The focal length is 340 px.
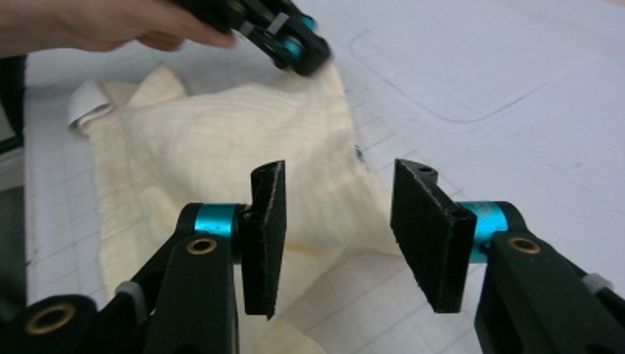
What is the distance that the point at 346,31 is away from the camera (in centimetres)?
32.4

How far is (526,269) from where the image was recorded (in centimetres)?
6.1

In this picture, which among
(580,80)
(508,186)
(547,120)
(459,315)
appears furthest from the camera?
(580,80)

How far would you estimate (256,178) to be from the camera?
9.1cm

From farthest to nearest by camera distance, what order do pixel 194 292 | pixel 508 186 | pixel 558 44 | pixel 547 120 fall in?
1. pixel 558 44
2. pixel 547 120
3. pixel 508 186
4. pixel 194 292

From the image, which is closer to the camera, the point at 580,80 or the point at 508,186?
the point at 508,186

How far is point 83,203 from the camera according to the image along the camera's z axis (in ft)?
0.730

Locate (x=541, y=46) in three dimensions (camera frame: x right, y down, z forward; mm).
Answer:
(189, -108, 282)

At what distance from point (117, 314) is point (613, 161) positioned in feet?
0.860

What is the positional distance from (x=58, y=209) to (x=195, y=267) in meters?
0.218

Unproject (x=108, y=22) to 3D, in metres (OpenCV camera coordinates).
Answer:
(-0.128, -0.097, 0.207)

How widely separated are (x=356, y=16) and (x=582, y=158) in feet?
0.765

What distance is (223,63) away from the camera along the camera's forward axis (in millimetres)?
311

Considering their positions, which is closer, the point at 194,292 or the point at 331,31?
the point at 194,292

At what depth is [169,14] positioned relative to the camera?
0.201 metres

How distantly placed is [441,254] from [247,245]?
43 millimetres

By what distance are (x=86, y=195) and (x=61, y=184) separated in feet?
0.086

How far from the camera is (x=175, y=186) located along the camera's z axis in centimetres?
20.8

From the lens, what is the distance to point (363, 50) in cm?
30.1

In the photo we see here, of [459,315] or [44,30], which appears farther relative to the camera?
[44,30]

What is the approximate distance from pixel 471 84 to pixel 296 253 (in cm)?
18.7

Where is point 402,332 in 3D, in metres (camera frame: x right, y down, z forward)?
(0.042, 0.072, 0.157)

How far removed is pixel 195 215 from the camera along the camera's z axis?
0.078 m
